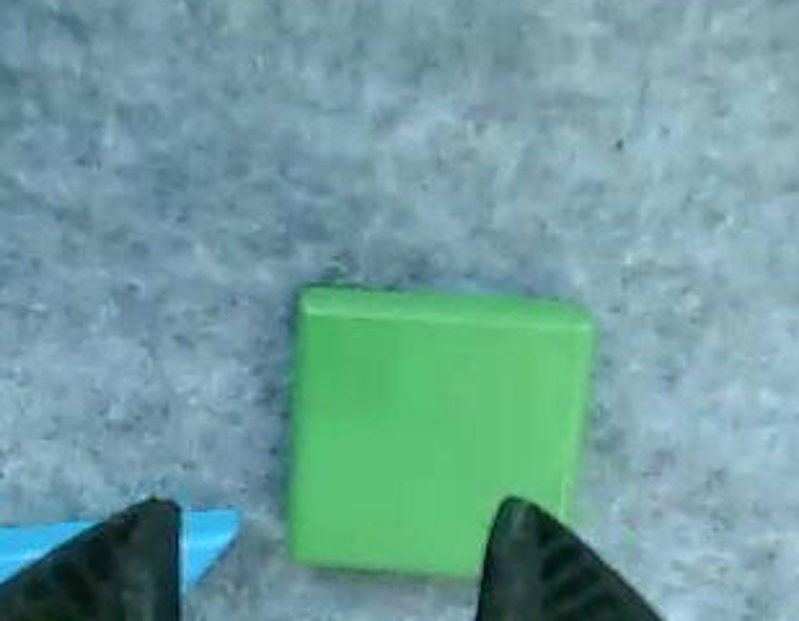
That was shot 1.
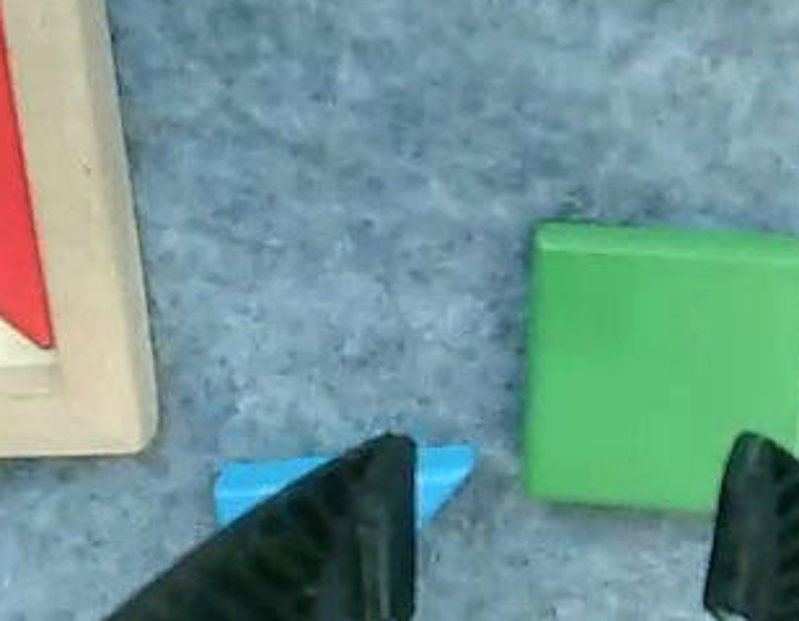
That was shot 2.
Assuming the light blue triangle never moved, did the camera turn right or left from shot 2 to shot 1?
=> right
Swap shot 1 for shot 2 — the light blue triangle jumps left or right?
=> right
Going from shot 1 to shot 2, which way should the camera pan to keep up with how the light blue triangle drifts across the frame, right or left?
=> right
